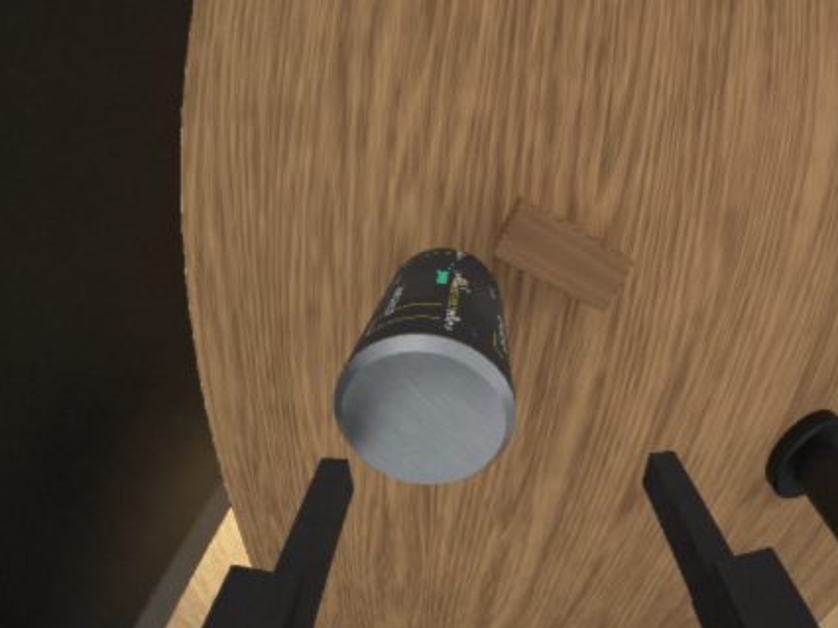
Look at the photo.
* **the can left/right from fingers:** Left by 2.3 cm.
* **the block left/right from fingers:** Right by 3.7 cm.
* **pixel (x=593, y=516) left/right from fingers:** Right by 9.2 cm.
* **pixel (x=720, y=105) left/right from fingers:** Right by 13.8 cm.
